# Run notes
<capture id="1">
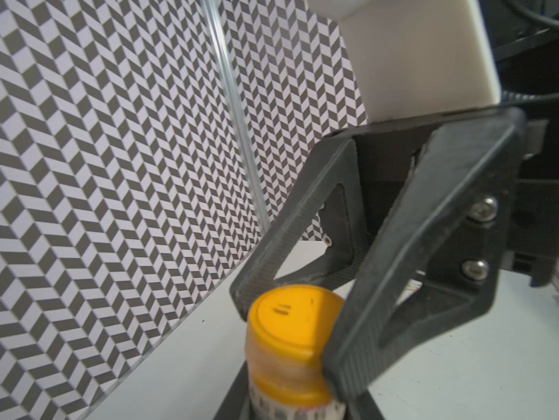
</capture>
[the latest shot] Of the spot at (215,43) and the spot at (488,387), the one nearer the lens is the spot at (488,387).
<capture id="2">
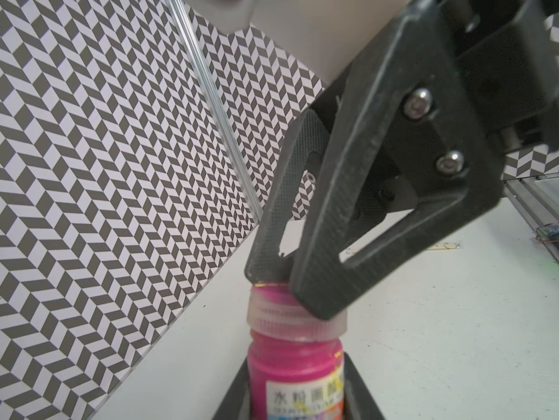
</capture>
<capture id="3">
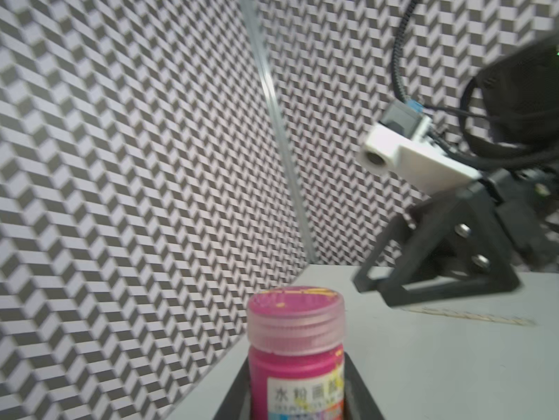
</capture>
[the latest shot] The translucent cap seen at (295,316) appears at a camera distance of 6.7 cm.
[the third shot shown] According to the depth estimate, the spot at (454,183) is 17.5 cm from the camera.
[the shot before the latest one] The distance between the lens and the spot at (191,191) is 62.8 cm.
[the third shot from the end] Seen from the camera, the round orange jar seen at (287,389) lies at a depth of 6.0 cm.
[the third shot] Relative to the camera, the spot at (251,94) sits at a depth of 72.1 cm.
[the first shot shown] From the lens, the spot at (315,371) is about 5.8 cm away.
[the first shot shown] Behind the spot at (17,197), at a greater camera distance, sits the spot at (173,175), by 20.6 cm.
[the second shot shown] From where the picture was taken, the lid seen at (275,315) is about 7.0 cm away.
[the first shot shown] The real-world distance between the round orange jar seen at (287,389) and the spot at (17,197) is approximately 46.0 cm.
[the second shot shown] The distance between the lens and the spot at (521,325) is 27.9 cm.
